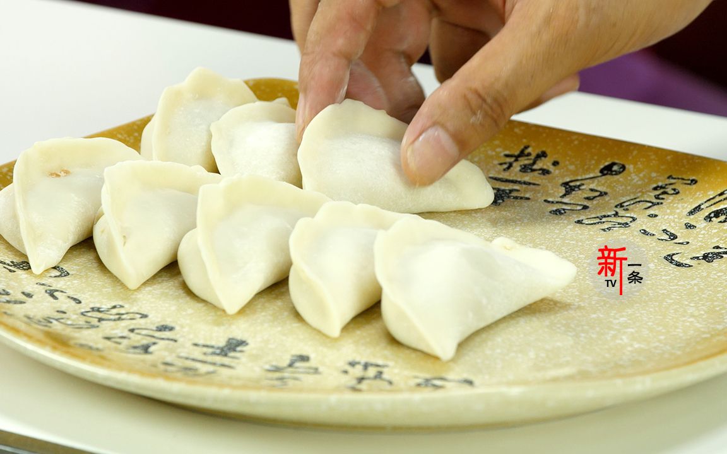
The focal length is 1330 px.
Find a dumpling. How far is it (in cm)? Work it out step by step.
Position in the image: (457, 282)
Edge pixels: (382, 287), (574, 275)
Size in pixels = √((574 − 382)² + (287 − 275)²) = 192 px
Real size ≈ 6.8 cm
Depth = focal length × real size / size in pixels = 1330 × 6.8 / 192 = 47.1 cm
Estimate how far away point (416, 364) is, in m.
0.44
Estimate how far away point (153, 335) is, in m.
0.46
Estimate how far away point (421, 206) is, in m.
0.56
